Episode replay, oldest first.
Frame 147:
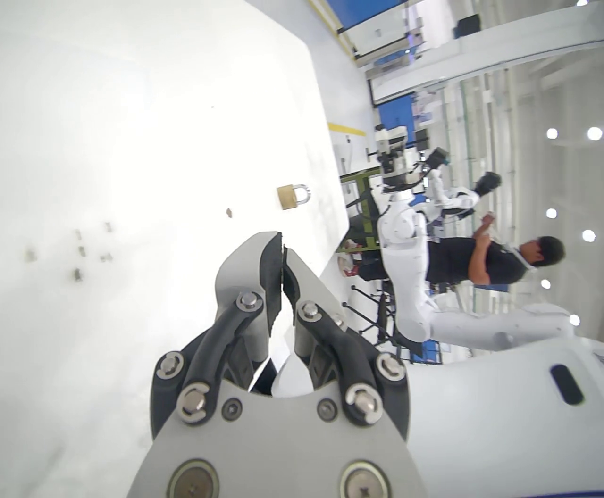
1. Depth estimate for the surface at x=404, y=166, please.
The surface at x=404, y=166 sits about 52.0cm away.
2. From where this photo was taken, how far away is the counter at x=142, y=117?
About 22.2cm from the camera.
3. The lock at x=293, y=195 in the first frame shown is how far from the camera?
I'd say 42.7cm.
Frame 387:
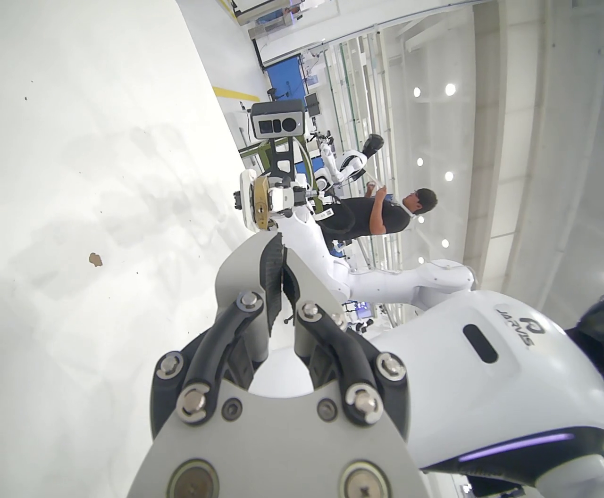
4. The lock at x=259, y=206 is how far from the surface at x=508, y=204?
My estimate is 480.9cm.
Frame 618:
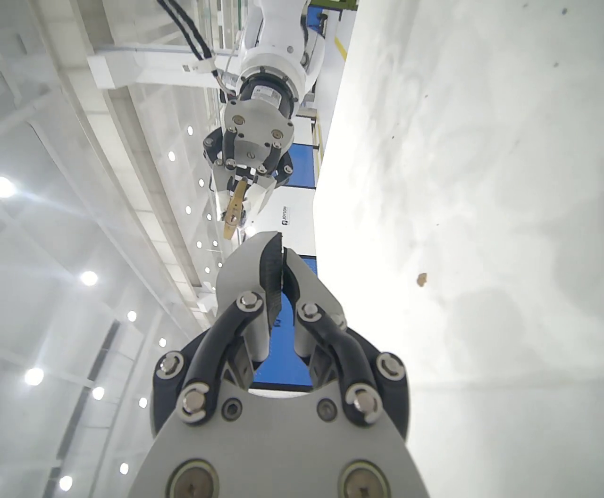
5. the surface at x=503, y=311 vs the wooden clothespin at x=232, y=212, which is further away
That's the wooden clothespin at x=232, y=212.
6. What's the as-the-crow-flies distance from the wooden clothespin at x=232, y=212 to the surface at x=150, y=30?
About 553.3cm, straight-line.
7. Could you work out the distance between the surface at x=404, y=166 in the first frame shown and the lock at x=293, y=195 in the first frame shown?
Straight line: 29.4cm.
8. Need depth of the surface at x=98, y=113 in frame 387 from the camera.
Roughly 24.0cm from the viewpoint.
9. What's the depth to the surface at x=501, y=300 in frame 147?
446.2cm or so.
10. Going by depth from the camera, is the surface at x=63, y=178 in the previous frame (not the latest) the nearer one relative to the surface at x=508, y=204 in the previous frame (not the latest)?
yes
